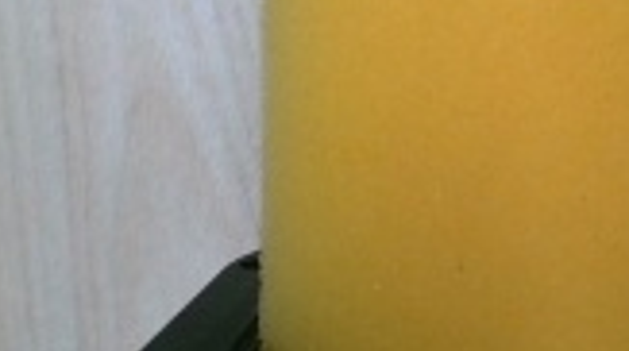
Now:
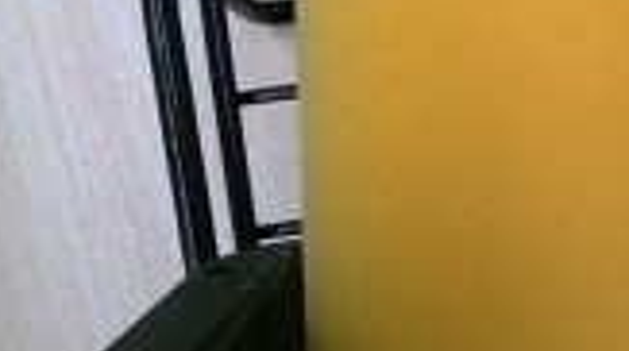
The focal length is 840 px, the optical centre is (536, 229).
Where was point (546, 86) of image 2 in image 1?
moved
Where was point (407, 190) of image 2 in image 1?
moved
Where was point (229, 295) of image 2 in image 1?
on the gripper
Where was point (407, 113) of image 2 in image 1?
moved
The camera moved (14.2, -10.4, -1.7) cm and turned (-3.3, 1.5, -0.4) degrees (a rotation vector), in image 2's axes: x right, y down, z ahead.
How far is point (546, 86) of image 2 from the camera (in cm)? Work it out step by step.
Match in image 1: it moved, so can't triangulate
Estimated depth ≈ 6.7 cm
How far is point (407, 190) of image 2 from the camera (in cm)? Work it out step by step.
Match in image 1: it moved, so can't triangulate
Estimated depth ≈ 6.9 cm
